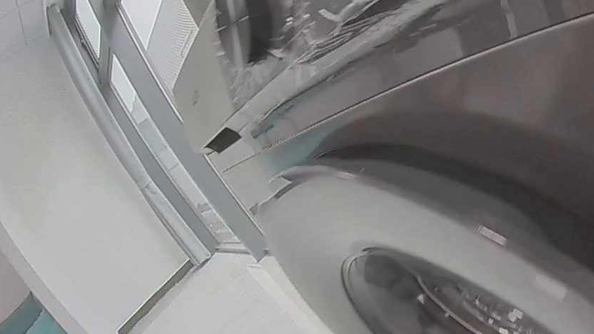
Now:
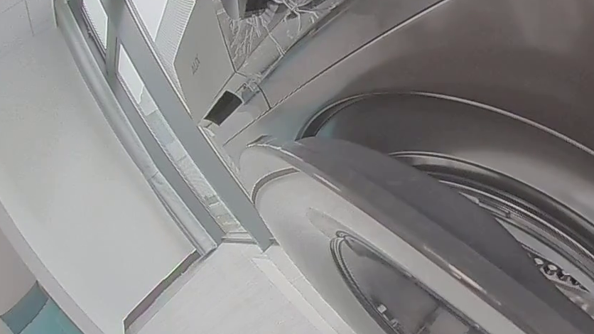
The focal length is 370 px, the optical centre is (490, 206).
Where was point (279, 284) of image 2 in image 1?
[275, 295]
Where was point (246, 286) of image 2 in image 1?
[242, 296]
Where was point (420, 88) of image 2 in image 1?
[415, 143]
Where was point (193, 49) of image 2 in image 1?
[193, 82]
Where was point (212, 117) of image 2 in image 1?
[212, 146]
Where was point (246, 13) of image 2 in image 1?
[247, 62]
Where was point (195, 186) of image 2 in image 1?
[189, 196]
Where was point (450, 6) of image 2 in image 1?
[443, 75]
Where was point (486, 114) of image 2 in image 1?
[477, 170]
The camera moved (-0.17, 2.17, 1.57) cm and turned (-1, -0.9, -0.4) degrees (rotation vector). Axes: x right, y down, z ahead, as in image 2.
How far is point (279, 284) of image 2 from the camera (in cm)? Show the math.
Same point in image 1: (275, 295)
Lens distortion: too large to triangulate
Depth: about 180.4 cm
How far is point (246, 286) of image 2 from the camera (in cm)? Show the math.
Same point in image 1: (242, 296)
Lens distortion: too large to triangulate
Depth: about 201.9 cm
